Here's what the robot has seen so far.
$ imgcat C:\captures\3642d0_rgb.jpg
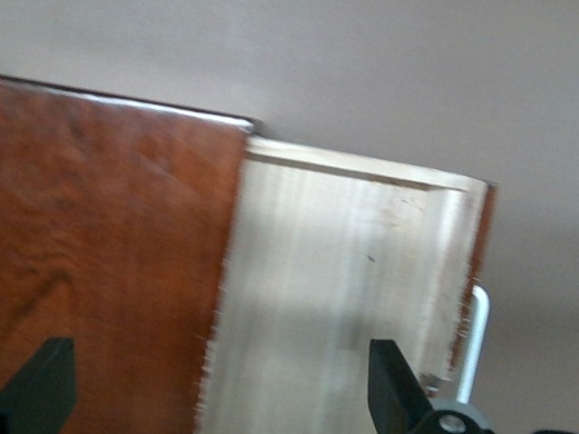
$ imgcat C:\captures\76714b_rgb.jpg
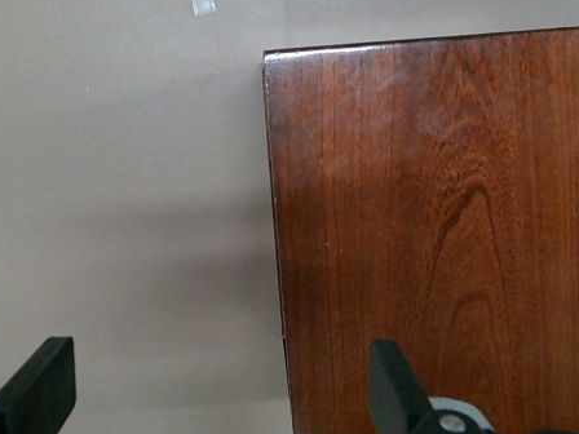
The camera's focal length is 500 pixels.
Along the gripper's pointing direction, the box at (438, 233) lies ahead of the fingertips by 0.23 metres.
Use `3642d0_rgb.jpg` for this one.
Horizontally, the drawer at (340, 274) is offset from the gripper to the right.
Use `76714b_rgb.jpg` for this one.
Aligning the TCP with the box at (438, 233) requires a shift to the right.
